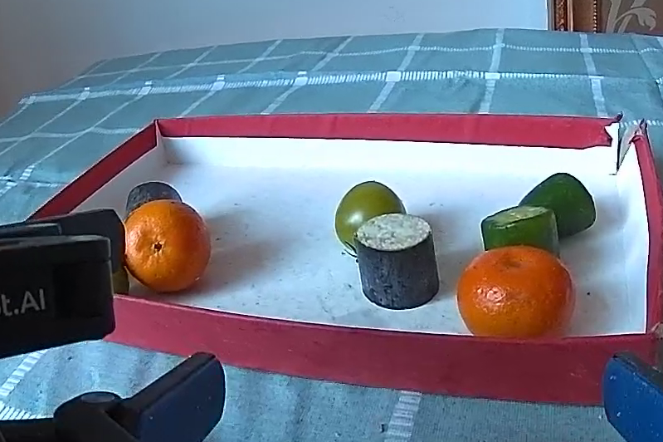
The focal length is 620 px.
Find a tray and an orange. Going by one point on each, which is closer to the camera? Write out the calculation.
Tray: pixel (276, 239), depth ~ 32.1 cm
Orange: pixel (515, 292), depth ~ 22.4 cm
Depths: 22.4 < 32.1
Closer: orange
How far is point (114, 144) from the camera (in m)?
0.478
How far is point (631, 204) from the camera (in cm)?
30.5
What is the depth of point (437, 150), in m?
0.374
